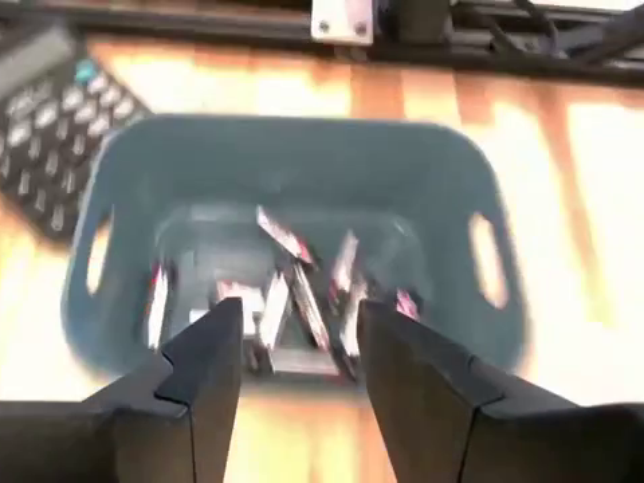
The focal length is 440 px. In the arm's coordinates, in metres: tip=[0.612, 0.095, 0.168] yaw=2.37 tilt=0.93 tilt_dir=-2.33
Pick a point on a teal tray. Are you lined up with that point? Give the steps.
Teal tray: at (391, 180)
Going straight down, the gripper lands at: (288, 432)
Offset right in the image ≈ 0.067 m
Offset up in the image ≈ 0.136 m
Image right, in the arm's axes = (cos(yaw), sin(yaw)) = (cos(2.37), sin(2.37)) = (-0.717, 0.697)
Image up, in the arm's axes = (-sin(yaw), cos(yaw)) = (-0.697, -0.717)
Move = offset right * image right + offset up * image up = 0.067 * (-0.717, 0.697) + 0.136 * (-0.697, -0.717) = (-0.143, -0.051) m
Target = tip + move = (0.612, 0.095) + (-0.143, -0.051) = (0.469, 0.044) m
Length of the move = sqrt((-0.143)^2 + (-0.051)^2) = 0.152 m
Lined up (within 0.02 m)? 0.152 >= 0.02, so no
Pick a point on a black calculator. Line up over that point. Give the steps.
Black calculator: at (27, 105)
Going straight down, the gripper lands at: (288, 432)
Offset right in the image ≈ -0.168 m
Offset up in the image ≈ 0.193 m
Image right, in the arm's axes = (cos(yaw), sin(yaw)) = (cos(2.37), sin(2.37)) = (-0.717, 0.697)
Image up, in the arm's axes = (-sin(yaw), cos(yaw)) = (-0.697, -0.717)
Move = offset right * image right + offset up * image up = -0.168 * (-0.717, 0.697) + 0.193 * (-0.697, -0.717) = (-0.014, -0.255) m
Target = tip + move = (0.612, 0.095) + (-0.014, -0.255) = (0.598, -0.160) m
Length of the move = sqrt((-0.014)^2 + (-0.255)^2) = 0.255 m
Lined up before the move (within 0.02 m)? 0.255 >= 0.02, so no
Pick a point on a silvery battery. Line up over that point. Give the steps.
Silvery battery: at (305, 295)
Going straight down, the gripper lands at: (288, 432)
Offset right in the image ≈ 0.012 m
Offset up in the image ≈ 0.071 m
Image right, in the arm's axes = (cos(yaw), sin(yaw)) = (cos(2.37), sin(2.37)) = (-0.717, 0.697)
Image up, in the arm's axes = (-sin(yaw), cos(yaw)) = (-0.697, -0.717)
Move = offset right * image right + offset up * image up = 0.012 * (-0.717, 0.697) + 0.071 * (-0.697, -0.717) = (-0.058, -0.043) m
Target = tip + move = (0.612, 0.095) + (-0.058, -0.043) = (0.554, 0.052) m
Length of the move = sqrt((-0.058)^2 + (-0.043)^2) = 0.072 m
Lined up before the move (within 0.02 m)? 0.072 >= 0.02, so no
